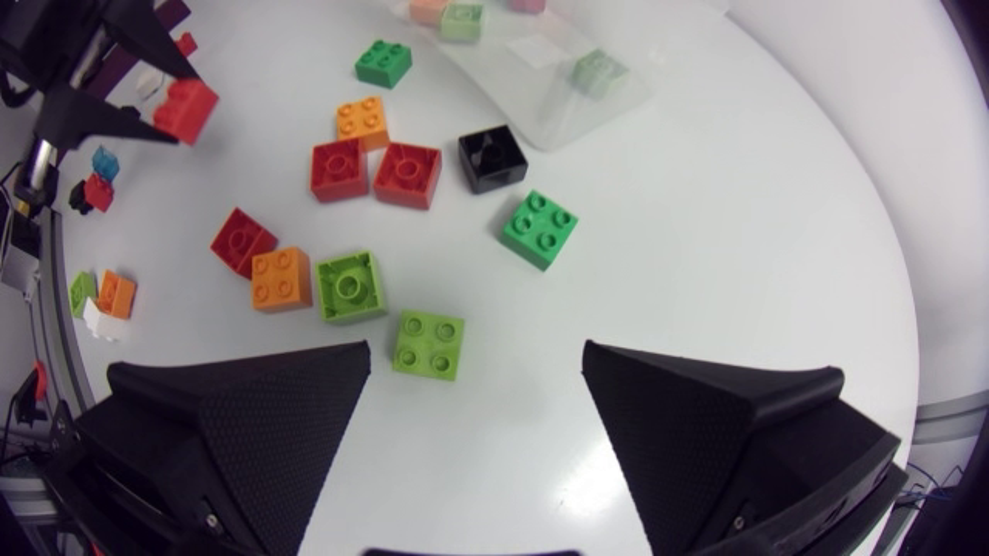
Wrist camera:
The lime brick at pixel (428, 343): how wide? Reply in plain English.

Width-wise, the lime brick at pixel (428, 343) comes in at 32 mm.

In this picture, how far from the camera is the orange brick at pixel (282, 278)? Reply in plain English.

The orange brick at pixel (282, 278) is at a depth of 172 mm.

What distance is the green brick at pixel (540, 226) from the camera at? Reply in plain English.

The camera is separated from the green brick at pixel (540, 226) by 188 mm.

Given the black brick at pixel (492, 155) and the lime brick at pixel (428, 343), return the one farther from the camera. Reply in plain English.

Of the black brick at pixel (492, 155) and the lime brick at pixel (428, 343), the one farther from the camera is the black brick.

